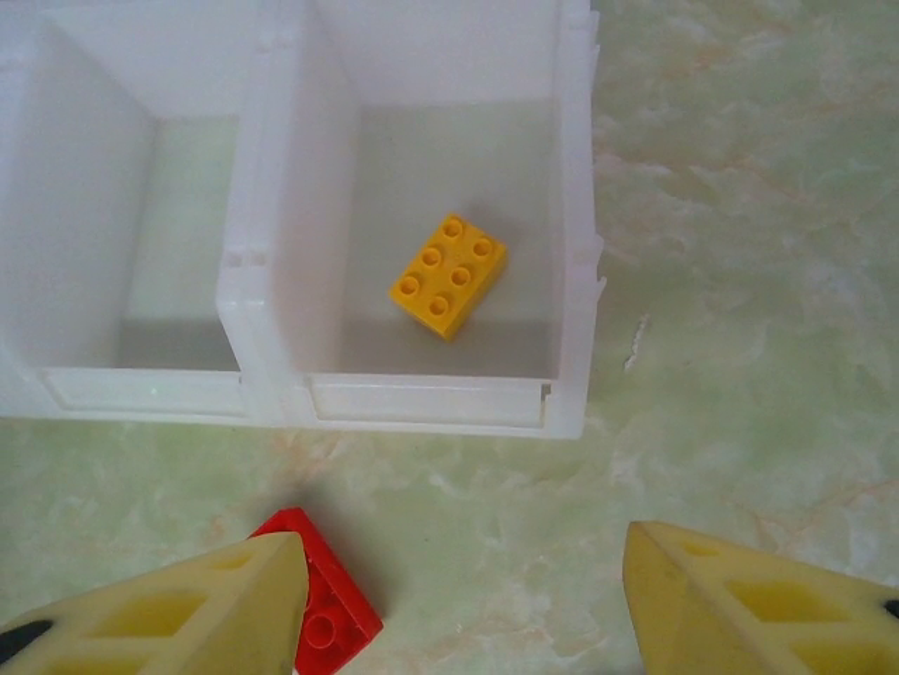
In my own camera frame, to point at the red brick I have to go down.
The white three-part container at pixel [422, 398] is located 12cm from the end effector's fingertips.
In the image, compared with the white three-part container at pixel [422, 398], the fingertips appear lower.
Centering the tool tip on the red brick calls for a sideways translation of 5cm left.
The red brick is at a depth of 22cm.
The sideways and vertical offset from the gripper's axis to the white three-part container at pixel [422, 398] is 1cm left and 4cm down.
